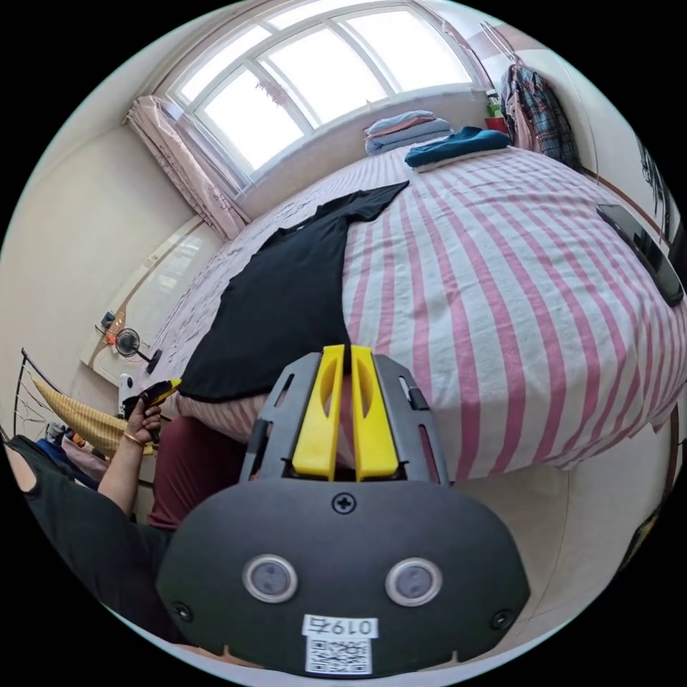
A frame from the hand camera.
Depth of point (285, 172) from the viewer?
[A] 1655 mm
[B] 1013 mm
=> A
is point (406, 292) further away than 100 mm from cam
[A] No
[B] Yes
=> B
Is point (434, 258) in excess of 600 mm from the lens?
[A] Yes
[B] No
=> B
